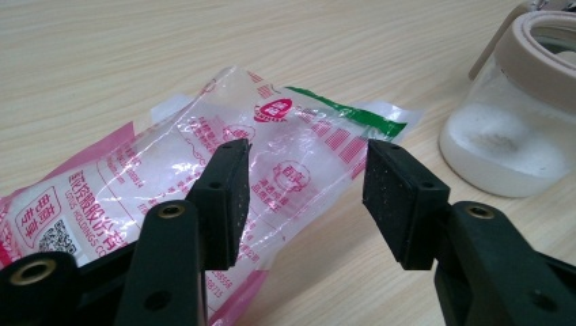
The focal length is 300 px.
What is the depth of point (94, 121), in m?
0.227
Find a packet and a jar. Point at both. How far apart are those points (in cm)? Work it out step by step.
Packet: at (290, 162), depth ≈ 16.5 cm
Jar: at (507, 136), depth ≈ 17.2 cm
Difference across the image ≈ 12.9 cm
Depth difference = 17.2 - 16.5 = 0.7 cm
Total distance = sqrt(difference across the image^2 + depth difference^2) = sqrt(12.9^2 + 0.7^2) = 12.9 cm
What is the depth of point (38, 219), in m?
0.140
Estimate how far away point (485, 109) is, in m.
0.178
